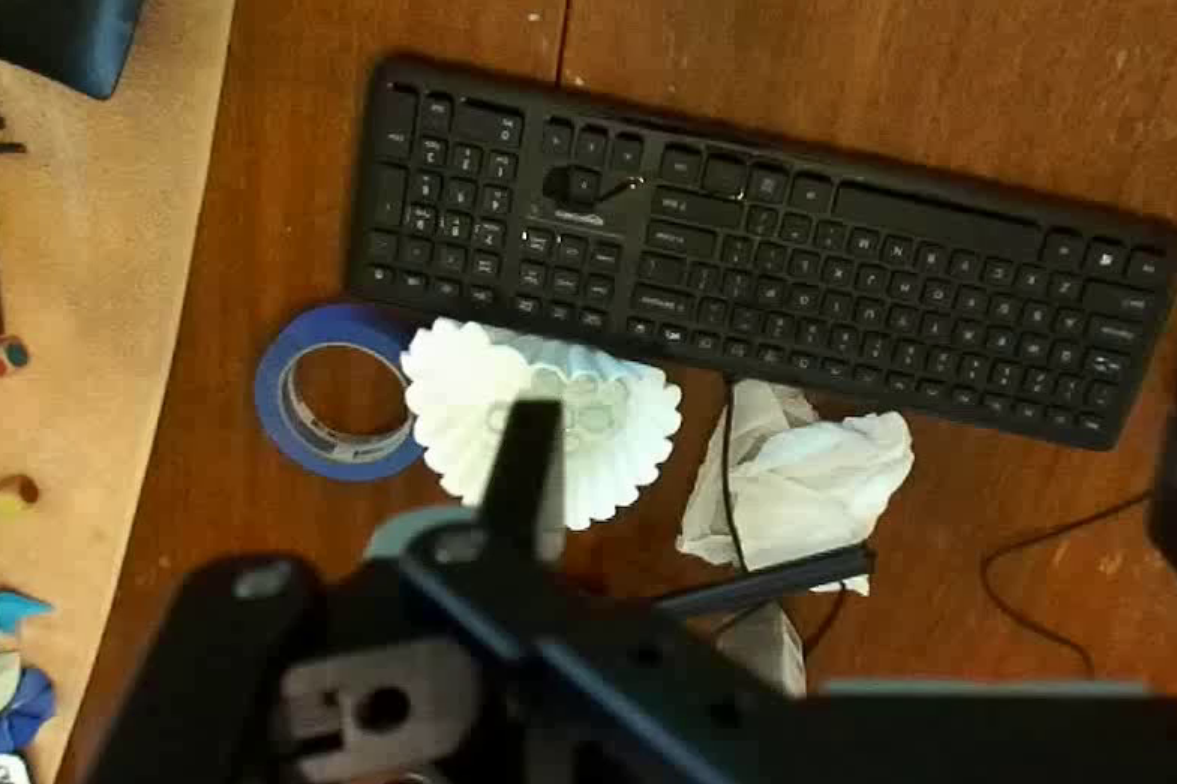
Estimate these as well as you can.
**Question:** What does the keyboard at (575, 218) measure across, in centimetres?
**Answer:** 13.2 cm.

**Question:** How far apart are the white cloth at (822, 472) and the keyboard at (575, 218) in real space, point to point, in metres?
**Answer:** 0.216 m.

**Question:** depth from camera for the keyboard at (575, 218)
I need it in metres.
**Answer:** 0.596 m.

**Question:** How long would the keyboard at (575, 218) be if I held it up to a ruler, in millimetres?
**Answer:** 448 mm.

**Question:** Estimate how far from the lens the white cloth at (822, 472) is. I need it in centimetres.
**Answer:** 66.0 cm.

